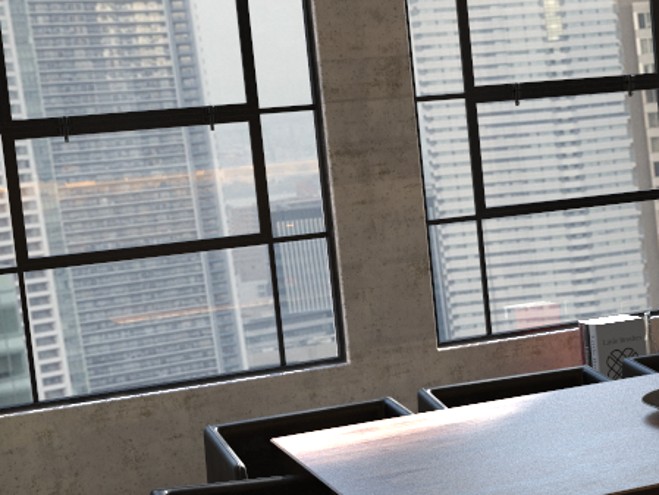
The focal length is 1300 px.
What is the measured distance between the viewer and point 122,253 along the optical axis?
6.19m

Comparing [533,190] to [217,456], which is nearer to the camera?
[217,456]

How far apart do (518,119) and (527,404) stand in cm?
271

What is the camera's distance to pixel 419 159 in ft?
21.3

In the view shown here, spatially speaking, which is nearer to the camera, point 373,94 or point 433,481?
point 433,481

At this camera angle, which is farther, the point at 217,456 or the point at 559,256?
the point at 559,256

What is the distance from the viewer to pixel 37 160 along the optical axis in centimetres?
608

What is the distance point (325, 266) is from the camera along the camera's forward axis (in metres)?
6.45

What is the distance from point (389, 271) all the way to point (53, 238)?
5.23 ft

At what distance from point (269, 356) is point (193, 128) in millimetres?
1152

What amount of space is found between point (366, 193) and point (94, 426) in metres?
1.68

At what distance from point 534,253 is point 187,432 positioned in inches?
78.6

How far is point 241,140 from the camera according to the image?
6321 mm

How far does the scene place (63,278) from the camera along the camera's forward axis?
6131 mm

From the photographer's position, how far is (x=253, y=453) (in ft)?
15.2

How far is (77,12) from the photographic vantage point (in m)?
6.10

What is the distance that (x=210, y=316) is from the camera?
6.31m

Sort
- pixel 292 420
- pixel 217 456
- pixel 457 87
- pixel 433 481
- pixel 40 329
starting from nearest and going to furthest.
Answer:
pixel 433 481 → pixel 217 456 → pixel 292 420 → pixel 40 329 → pixel 457 87

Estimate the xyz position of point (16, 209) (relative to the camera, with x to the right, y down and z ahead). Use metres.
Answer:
(-1.40, -0.17, 6.06)

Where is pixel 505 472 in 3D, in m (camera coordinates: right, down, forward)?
(0.47, 0.60, 3.42)

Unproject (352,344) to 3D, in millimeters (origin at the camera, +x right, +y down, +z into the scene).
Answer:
(118, 477, 6430)

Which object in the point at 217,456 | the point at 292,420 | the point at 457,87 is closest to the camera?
the point at 217,456

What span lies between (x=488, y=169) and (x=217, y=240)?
144 cm
